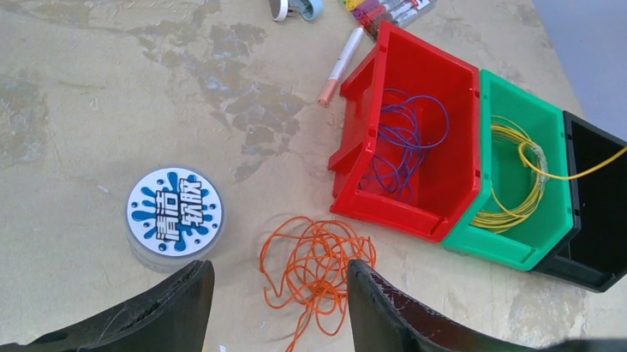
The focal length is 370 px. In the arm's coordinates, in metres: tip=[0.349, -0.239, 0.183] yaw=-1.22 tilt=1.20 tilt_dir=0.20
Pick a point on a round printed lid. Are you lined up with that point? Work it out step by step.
Round printed lid: at (176, 212)
Spot straight below the gripper: (212, 301)
Offset right in the picture: about -0.038 m
Offset up in the picture: about 0.048 m
Picture right, in the arm's axes = (cos(yaw), sin(yaw)) = (cos(-1.22), sin(-1.22)) = (0.344, -0.939)
Picture up, in the arm's axes = (-sin(yaw), cos(yaw)) = (0.939, 0.344)
Move = offset right * picture right + offset up * picture up = -0.038 * (0.344, -0.939) + 0.048 * (0.939, 0.344) = (0.032, 0.052) m
Target = tip + move = (0.349, -0.239) + (0.032, 0.052) = (0.381, -0.187) m
Distance to move = sqrt(0.032^2 + 0.052^2) = 0.061 m
Lined up (within 0.02 m)? 0.061 >= 0.02, so no
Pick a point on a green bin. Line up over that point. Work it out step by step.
Green bin: at (516, 248)
Spot straight below the gripper: (212, 301)
Offset right in the picture: about 0.296 m
Offset up in the picture: about 0.057 m
Picture right, in the arm's axes = (cos(yaw), sin(yaw)) = (cos(-1.22), sin(-1.22)) = (0.344, -0.939)
Picture up, in the arm's axes = (-sin(yaw), cos(yaw)) = (0.939, 0.344)
Move = offset right * picture right + offset up * picture up = 0.296 * (0.344, -0.939) + 0.057 * (0.939, 0.344) = (0.155, -0.258) m
Target = tip + move = (0.349, -0.239) + (0.155, -0.258) = (0.504, -0.497) m
Distance to move = sqrt(0.155^2 + (-0.258)^2) = 0.301 m
Lined up to begin with (within 0.02 m)? 0.301 >= 0.02, so no
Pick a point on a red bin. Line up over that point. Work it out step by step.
Red bin: at (407, 65)
Spot straight below the gripper: (212, 301)
Offset right in the picture: about 0.170 m
Offset up in the picture: about 0.235 m
Picture right, in the arm's axes = (cos(yaw), sin(yaw)) = (cos(-1.22), sin(-1.22)) = (0.344, -0.939)
Picture up, in the arm's axes = (-sin(yaw), cos(yaw)) = (0.939, 0.344)
Move = offset right * picture right + offset up * picture up = 0.170 * (0.344, -0.939) + 0.235 * (0.939, 0.344) = (0.279, -0.079) m
Target = tip + move = (0.349, -0.239) + (0.279, -0.079) = (0.628, -0.318) m
Distance to move = sqrt(0.279^2 + (-0.079)^2) = 0.290 m
Lined up to begin with (within 0.02 m)? 0.290 >= 0.02, so no
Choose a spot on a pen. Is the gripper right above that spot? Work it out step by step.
Pen: at (355, 39)
Spot straight below the gripper: (212, 301)
Offset right in the picture: about 0.134 m
Offset up in the picture: about 0.290 m
Picture right, in the arm's axes = (cos(yaw), sin(yaw)) = (cos(-1.22), sin(-1.22)) = (0.344, -0.939)
Picture up, in the arm's axes = (-sin(yaw), cos(yaw)) = (0.939, 0.344)
Move = offset right * picture right + offset up * picture up = 0.134 * (0.344, -0.939) + 0.290 * (0.939, 0.344) = (0.318, -0.026) m
Target = tip + move = (0.349, -0.239) + (0.318, -0.026) = (0.667, -0.265) m
Distance to move = sqrt(0.318^2 + (-0.026)^2) = 0.319 m
Lined up (within 0.02 m)? 0.319 >= 0.02, so no
